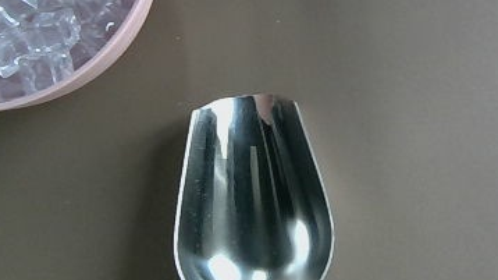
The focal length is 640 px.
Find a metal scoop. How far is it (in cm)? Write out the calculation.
Location: (253, 226)
Edges: (175, 260), (323, 276)
Size in the image = sqrt((323 - 175)^2 + (276 - 260)^2) = 149 px
Physical size: about 9.1 cm
Distance = focal length * physical size / size in the image = 640 * 9.1 / 149 = 39.1 cm
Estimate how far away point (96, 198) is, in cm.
44.2
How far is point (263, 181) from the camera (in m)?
0.421
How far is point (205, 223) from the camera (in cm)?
40.8
